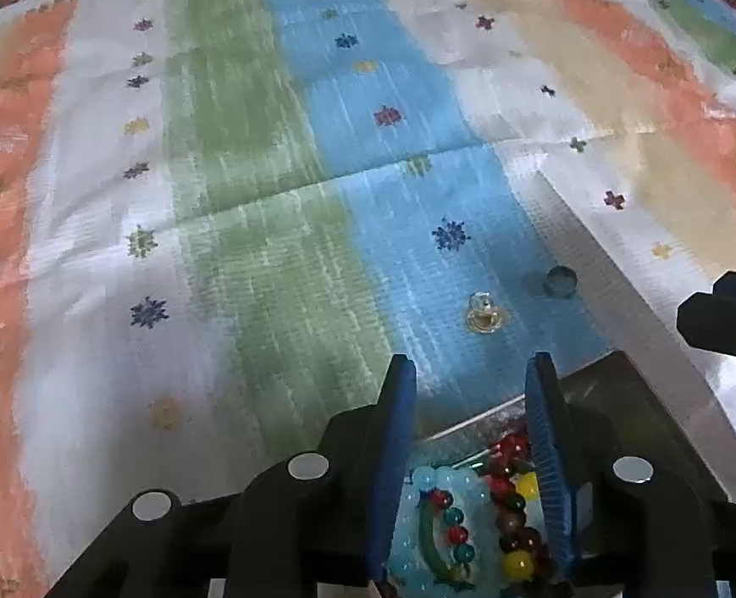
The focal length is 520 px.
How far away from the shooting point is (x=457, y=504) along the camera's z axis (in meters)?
0.230

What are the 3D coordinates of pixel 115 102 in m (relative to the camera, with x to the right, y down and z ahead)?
(-0.218, -0.154, 0.377)

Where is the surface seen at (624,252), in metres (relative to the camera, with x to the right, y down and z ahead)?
(0.171, -0.029, 0.319)

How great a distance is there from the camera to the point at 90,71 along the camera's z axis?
39.9 centimetres

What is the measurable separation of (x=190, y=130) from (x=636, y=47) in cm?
46.3

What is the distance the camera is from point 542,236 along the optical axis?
327 millimetres

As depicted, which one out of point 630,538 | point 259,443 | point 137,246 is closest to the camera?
point 630,538

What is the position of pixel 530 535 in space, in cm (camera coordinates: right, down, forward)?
(6.9, 10.9, 21.1)

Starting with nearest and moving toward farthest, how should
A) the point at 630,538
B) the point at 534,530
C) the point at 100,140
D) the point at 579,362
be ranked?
the point at 630,538, the point at 534,530, the point at 579,362, the point at 100,140

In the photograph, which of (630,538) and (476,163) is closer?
(630,538)

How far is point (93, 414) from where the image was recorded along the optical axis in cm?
24.7

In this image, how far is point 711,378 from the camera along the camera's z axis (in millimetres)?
249

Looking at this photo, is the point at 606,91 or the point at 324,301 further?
the point at 606,91

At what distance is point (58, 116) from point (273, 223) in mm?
237

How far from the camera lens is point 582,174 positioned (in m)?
0.360

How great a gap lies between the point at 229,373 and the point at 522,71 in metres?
0.347

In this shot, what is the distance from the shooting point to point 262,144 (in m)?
0.353

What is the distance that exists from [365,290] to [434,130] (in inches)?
5.69

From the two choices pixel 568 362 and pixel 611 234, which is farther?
pixel 611 234

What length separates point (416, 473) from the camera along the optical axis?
22.7 cm

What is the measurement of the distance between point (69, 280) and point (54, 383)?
6.9 cm

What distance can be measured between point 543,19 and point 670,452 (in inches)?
18.11

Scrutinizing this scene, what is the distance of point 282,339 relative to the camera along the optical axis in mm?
284
